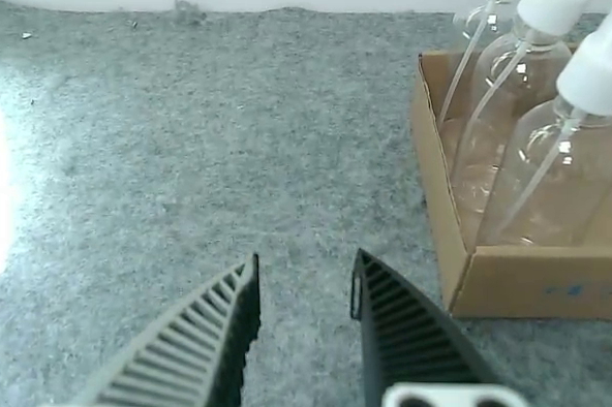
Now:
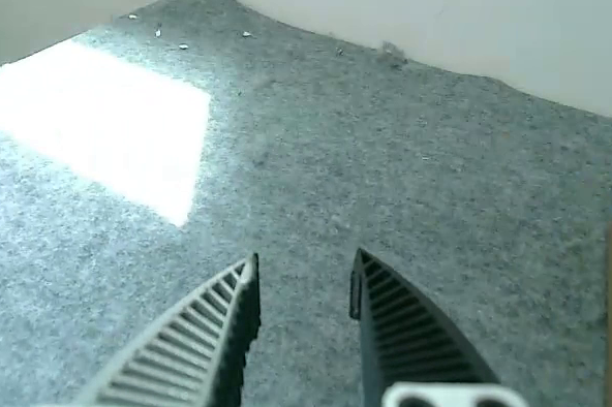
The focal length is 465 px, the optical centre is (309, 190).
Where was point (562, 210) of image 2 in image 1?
[376, 112]
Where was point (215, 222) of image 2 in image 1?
[34, 248]
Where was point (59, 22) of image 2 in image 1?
out of view
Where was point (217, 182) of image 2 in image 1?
[27, 205]
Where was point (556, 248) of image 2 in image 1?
[377, 150]
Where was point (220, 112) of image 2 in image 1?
[15, 129]
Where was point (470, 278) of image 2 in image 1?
[304, 206]
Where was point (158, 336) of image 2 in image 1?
on the gripper
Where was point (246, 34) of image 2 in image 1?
[26, 35]
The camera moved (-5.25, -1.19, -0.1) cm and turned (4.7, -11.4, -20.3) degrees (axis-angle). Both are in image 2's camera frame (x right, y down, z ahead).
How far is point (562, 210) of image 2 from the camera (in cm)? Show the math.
Match in image 1: (376, 112)
Lens distortion: small
With the camera's turn undone = (376, 112) rotated by (-4.7, 11.4, 20.3) degrees = (489, 193)
Disparity in x = 489 - 562 = -73 px
Pixels from centre = 489 - 309 = 180 px
Depth = (focal length · move right - pixels from centre · move ahead) / disparity = (465 · (-5.25) - 180 · (-0.1)) / (-73) = (-2441.25 - (-18)) / (-73) = -2423.25 / (-73) = 33.2 cm
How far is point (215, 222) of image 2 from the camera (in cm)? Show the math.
Match in image 1: (34, 248)
Lens distortion: small
With the camera's turn undone = (34, 248) rotated by (-4.7, 11.4, 20.3) degrees = (136, 204)
Disparity in x = 136 - 215 = -79 px
Pixels from centre = 136 - 309 = -173 px
Depth = (focal length · move right - pixels from centre · move ahead) / disparity = (465 · (-5.25) - (-173) · (-0.1)) / (-79) = (-2441.25 - 17.3) / (-79) = -2458.55 / (-79) = 31.1 cm
